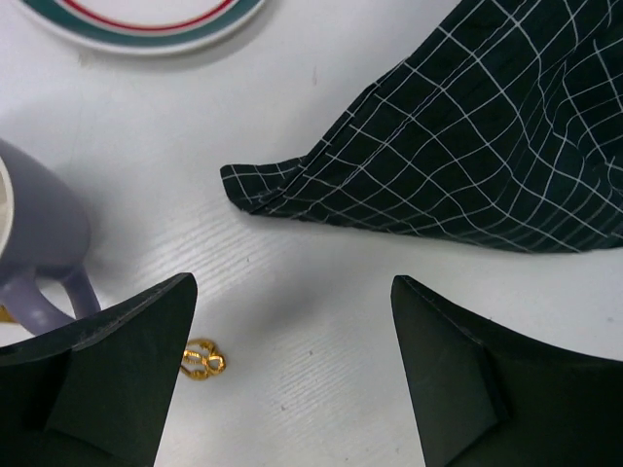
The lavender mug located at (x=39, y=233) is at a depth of 160 millimetres.
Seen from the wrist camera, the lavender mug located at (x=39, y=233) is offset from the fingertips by 109 millimetres left.
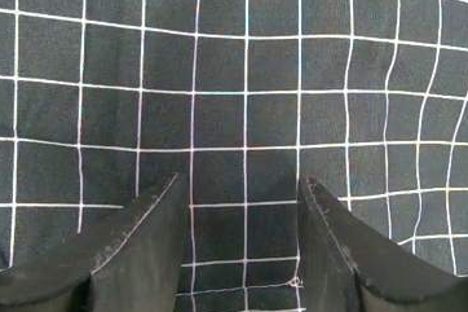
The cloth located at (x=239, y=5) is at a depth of 151 millimetres.
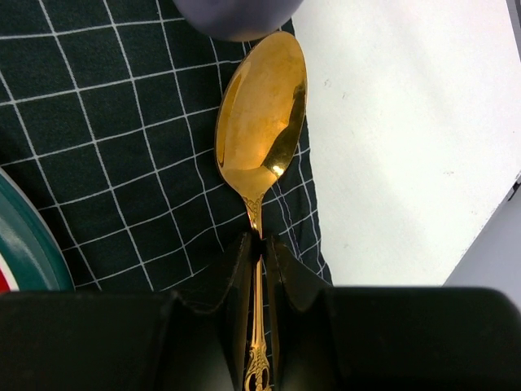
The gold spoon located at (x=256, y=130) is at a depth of 128 millimetres.
